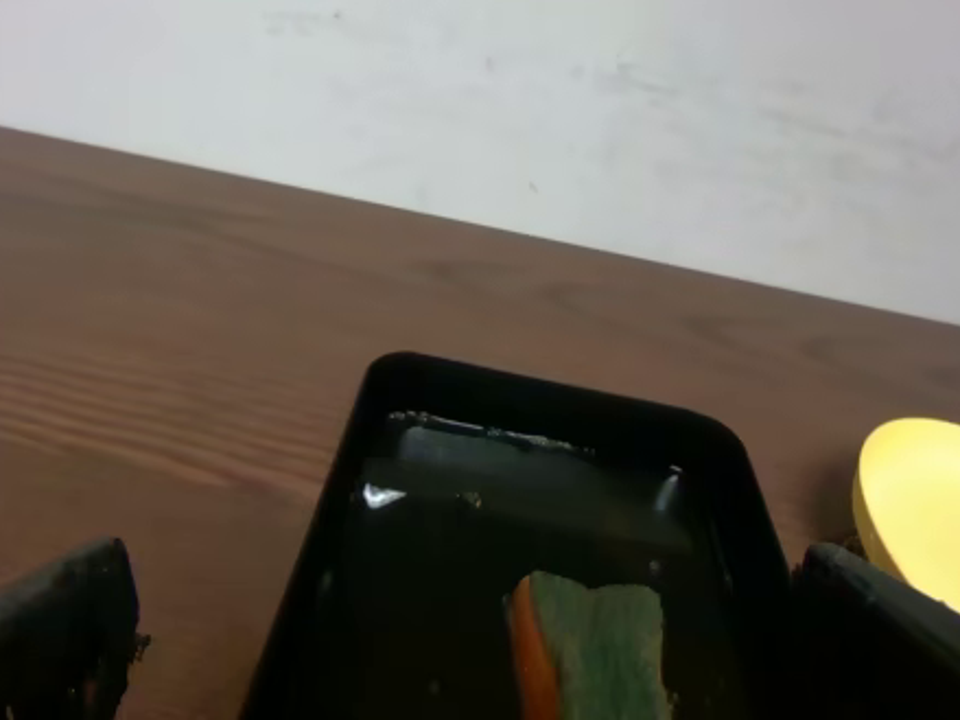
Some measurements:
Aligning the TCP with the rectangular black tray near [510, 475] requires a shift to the right.
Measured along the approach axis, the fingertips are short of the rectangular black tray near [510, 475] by 21.0 cm.
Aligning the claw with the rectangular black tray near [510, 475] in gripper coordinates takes 2.2 cm right and 14.6 cm down.
